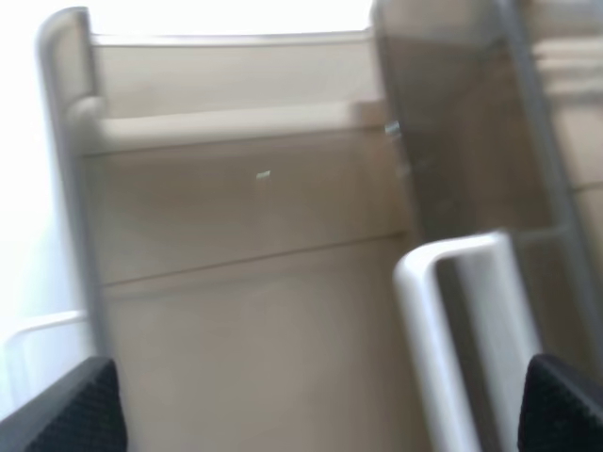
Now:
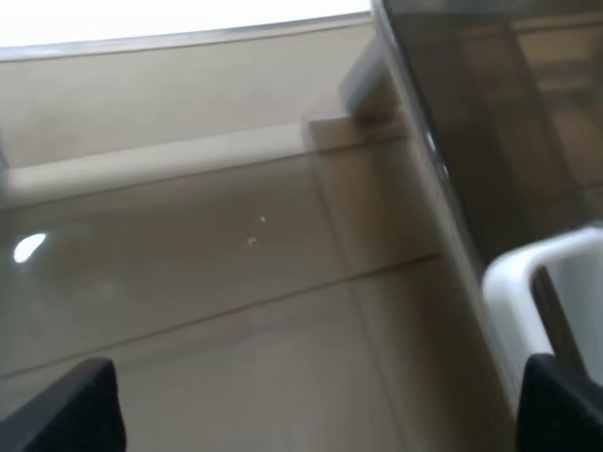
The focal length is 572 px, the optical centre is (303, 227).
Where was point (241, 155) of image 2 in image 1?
[292, 126]
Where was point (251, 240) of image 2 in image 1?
[293, 199]
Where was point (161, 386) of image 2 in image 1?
[212, 309]
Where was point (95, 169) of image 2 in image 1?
[173, 126]
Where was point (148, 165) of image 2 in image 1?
[215, 127]
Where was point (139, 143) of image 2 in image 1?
[210, 107]
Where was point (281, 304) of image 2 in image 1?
[312, 255]
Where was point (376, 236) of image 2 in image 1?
[397, 207]
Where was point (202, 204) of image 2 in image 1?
[256, 165]
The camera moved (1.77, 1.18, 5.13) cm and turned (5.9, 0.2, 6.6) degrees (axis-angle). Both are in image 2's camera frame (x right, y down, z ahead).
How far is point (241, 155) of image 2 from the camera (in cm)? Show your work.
Match in image 1: (292, 126)
Lens distortion: small
Without the rotation = (292, 126) rotated by (-5.9, -0.2, -6.6) degrees = (282, 188)
Shift in x = 282 − 241 = 41 px
Pixels from centre = 282 − 303 = -21 px
Depth = (focal length × move right − pixels from centre × move ahead) / shift = (572 × 1.77 − (-21) × 5.13) / 41 = (1012.44 − (-107.73)) / 41 = 1120.17 / 41 = 27.3 cm
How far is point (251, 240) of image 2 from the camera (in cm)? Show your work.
Match in image 1: (293, 199)
Lens distortion: small
Without the rotation = (293, 199) rotated by (-5.9, -0.2, -6.6) degrees = (291, 259)
Shift in x = 291 − 251 = 40 px
Pixels from centre = 291 − 303 = -12 px
Depth = (focal length × move right − pixels from centre × move ahead) / shift = (572 × 1.77 − (-12) × 5.13) / 40 = (1012.44 − (-61.56)) / 40 = 1074 / 40 = 26.9 cm
